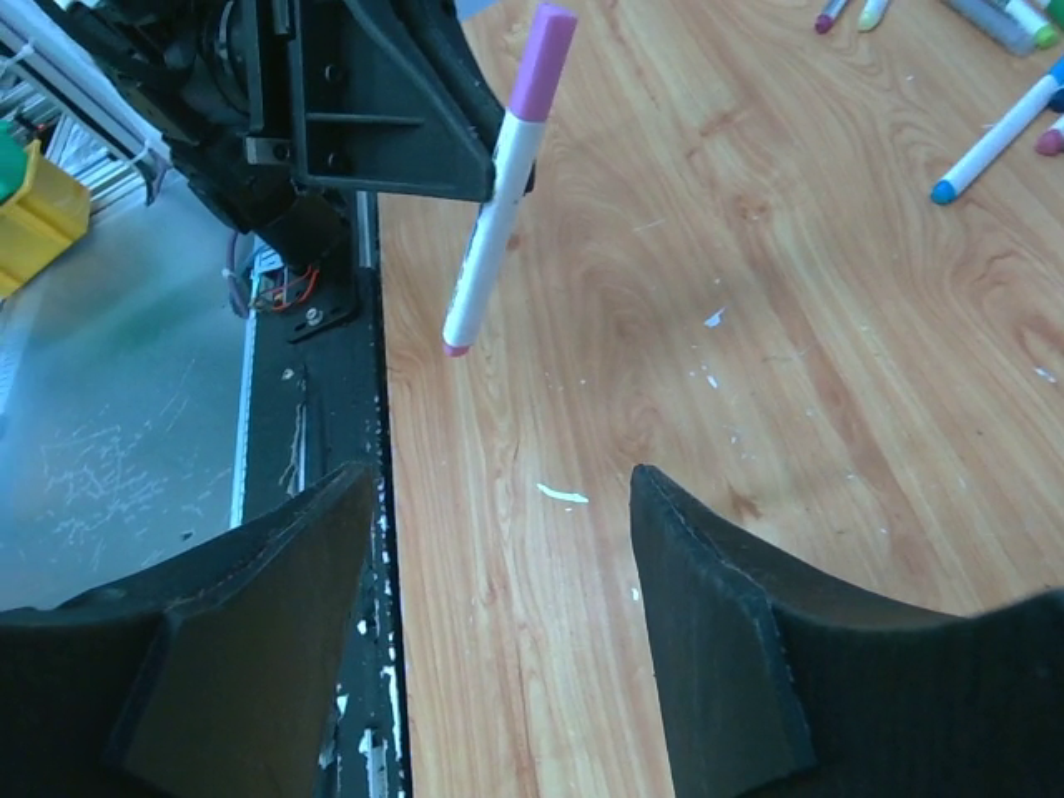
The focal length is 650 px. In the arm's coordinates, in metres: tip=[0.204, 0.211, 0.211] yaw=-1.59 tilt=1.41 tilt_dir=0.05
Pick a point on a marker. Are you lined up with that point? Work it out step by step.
Marker: at (552, 32)
Spot straight below the gripper: (670, 634)
Error right in the picture ~ 0.026 m (as if seen from straight overhead; perspective puts the point's pixel left of the landing spot)
Error up in the picture ~ 0.119 m
Picture right, in the arm's axes = (cos(yaw), sin(yaw)) = (cos(-1.59), sin(-1.59)) = (-0.019, -1.000)
Picture up, in the arm's axes = (-sin(yaw), cos(yaw)) = (1.000, -0.019)
Move = error right * picture right + error up * picture up = 0.026 * (-0.019, -1.000) + 0.119 * (1.000, -0.019) = (0.119, -0.028) m
Target = tip + move = (0.204, 0.211) + (0.119, -0.028) = (0.323, 0.183) m
Distance to move = sqrt(0.119**2 + (-0.028)**2) = 0.122 m
Lined up (within 0.02 m)? 0.122 >= 0.02, so no
